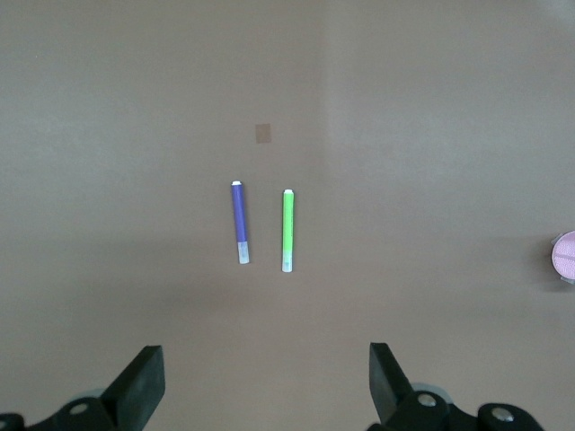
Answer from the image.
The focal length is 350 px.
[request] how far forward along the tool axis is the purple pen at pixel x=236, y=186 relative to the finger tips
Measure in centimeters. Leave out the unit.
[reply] 39.4
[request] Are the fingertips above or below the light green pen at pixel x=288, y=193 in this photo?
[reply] below
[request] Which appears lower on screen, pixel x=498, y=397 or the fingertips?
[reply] pixel x=498, y=397
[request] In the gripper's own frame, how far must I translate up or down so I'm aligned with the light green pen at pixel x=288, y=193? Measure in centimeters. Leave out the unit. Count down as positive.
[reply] -6.9
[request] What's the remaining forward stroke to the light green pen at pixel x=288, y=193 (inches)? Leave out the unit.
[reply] 15.6
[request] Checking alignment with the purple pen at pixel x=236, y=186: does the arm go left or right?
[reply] left
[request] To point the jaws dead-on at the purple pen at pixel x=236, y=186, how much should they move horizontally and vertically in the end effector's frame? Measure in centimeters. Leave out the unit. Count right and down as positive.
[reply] -7.5, -8.0
